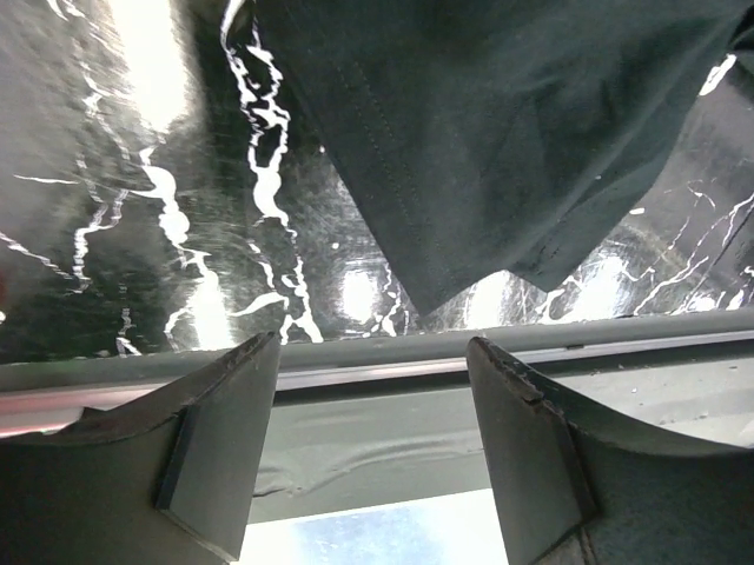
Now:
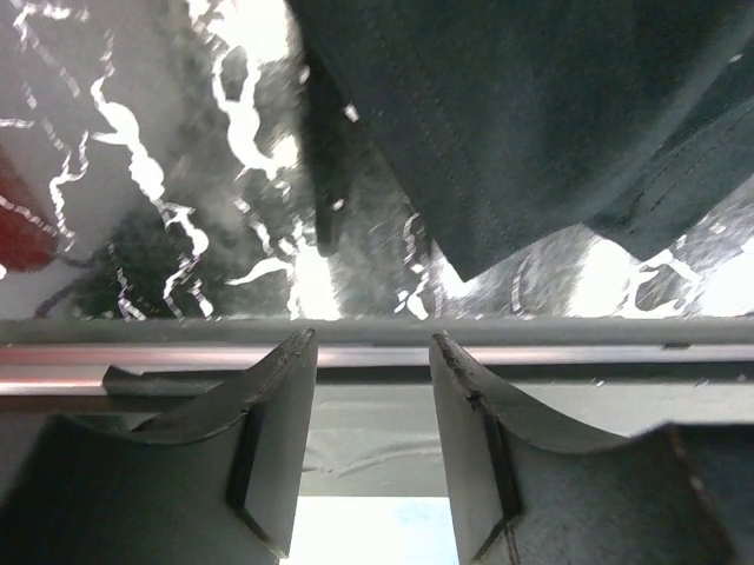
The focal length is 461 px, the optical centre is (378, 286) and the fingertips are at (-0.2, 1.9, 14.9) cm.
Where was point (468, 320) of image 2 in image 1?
[430, 335]
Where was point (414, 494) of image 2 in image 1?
[372, 504]
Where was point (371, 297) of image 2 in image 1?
[353, 320]
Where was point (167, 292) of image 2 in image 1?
[169, 327]
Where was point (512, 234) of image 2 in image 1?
[458, 279]
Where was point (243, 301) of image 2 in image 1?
[241, 331]
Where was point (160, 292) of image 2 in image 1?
[162, 328]
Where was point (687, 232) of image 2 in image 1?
[575, 269]
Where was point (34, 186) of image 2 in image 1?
[61, 236]
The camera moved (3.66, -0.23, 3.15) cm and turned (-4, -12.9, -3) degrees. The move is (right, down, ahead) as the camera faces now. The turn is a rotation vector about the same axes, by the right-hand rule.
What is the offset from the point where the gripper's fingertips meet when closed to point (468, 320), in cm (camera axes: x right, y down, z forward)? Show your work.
In image 1: (430, 335)
Lens distortion: small
Without the rotation = (430, 335) rotated by (4, 12.9, 3) degrees = (537, 310)
Shift in x = 537 - 468 = 69 px
Pixels from centre = 537 - 378 = 159 px
Depth = (focal length * move right - pixels from centre * move ahead) / shift = (461 * 3.66 - 159 * 3.15) / 69 = (1687.26 - 500.85) / 69 = 1186.41 / 69 = 17.2 cm
Right of the camera = (x - centre x) * depth / focal length = (468 - 378) * 17.2 / 461 = 3.4 cm
Down from the camera = (y - centre y) * depth / focal length = (320 - 286) * 17.2 / 461 = 1.3 cm
From the fingertips = (right, down, depth) - fingertips = (3.4, 1.3, 17.2) - (-0.2, 1.9, 14.9) = (3.6, -0.6, 2.3) cm
Between the fingers? no
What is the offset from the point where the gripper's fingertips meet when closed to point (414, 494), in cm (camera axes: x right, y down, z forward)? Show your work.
In image 1: (372, 504)
Lens distortion: small
Without the rotation = (372, 504) rotated by (4, 12.9, 3) degrees = (465, 472)
Shift in x = 465 - 414 = 51 px
Pixels from centre = 465 - 378 = 87 px
Depth = (focal length * move right - pixels from centre * move ahead) / shift = (461 * 3.66 - 87 * 3.15) / 51 = (1687.26 - 274.05) / 51 = 1413.21 / 51 = 27.7 cm
Right of the camera ~ 2.1 cm
Down from the camera ~ 12.7 cm
From the fingertips = (right, down, depth) - fingertips = (2.1, 12.7, 27.7) - (-0.2, 1.9, 14.9) = (2.3, 10.8, 12.8) cm
Between the fingers? no
